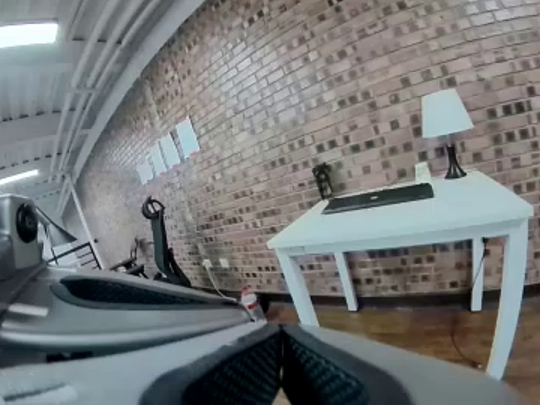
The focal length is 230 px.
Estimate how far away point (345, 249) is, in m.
0.686
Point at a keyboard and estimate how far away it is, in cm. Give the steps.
Location: (378, 197)
Edges: (326, 206), (433, 189)
Size in pixels = √((433 - 326)² + (206 - 189)²) = 108 px
True size ≈ 43.2 cm
Distance from the camera = focal length × true size / size in pixels = 230 × 43.2 / 108 = 92.0 cm
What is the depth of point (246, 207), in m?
1.646
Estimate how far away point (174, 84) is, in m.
1.655
